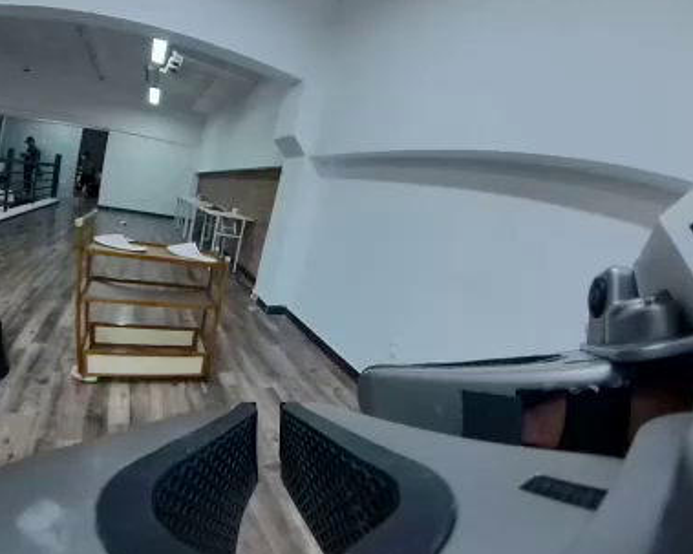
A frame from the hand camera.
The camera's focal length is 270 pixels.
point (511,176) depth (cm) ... 131.3
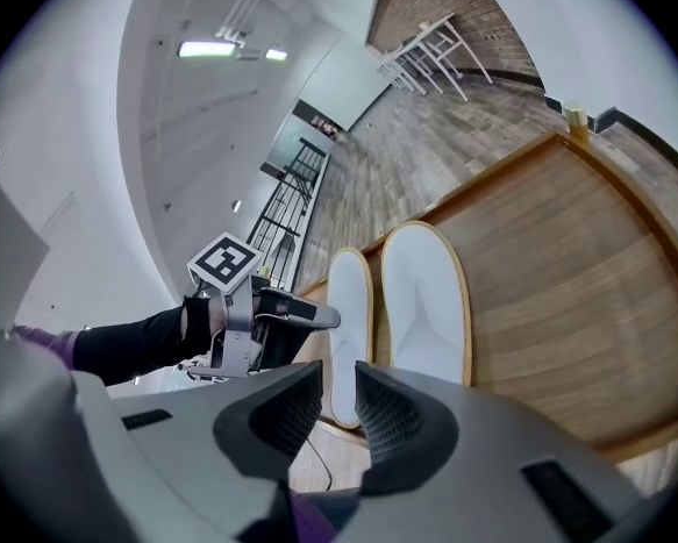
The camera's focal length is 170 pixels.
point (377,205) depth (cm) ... 172.4
